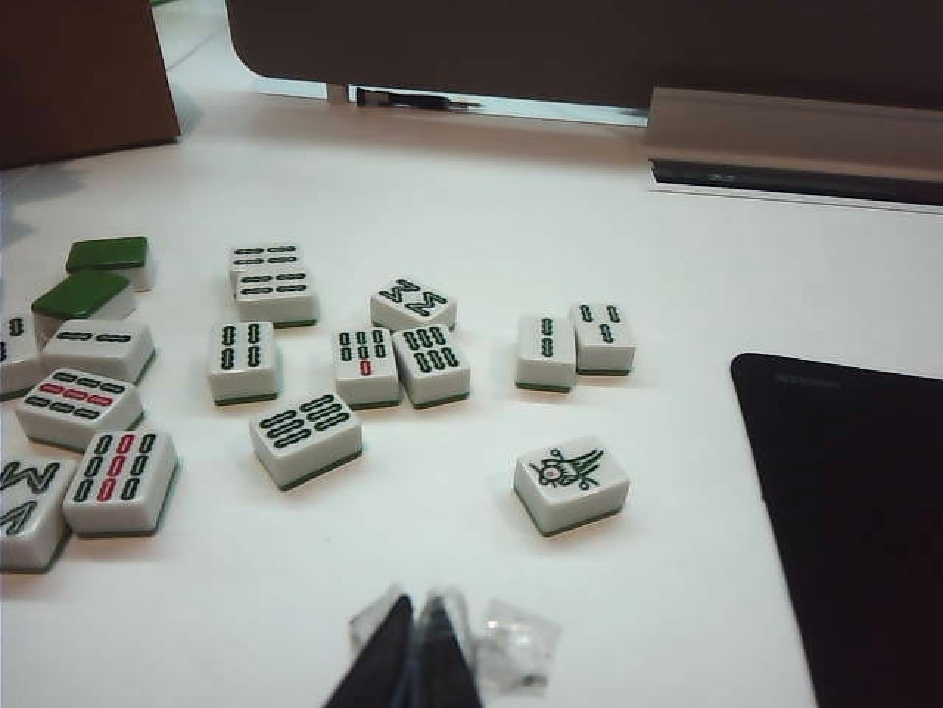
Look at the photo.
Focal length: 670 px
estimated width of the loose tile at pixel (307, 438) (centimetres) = 4.7
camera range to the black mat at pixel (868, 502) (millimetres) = 326
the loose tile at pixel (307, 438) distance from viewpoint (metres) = 0.307
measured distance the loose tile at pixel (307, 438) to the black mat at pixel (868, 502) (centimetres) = 27.0
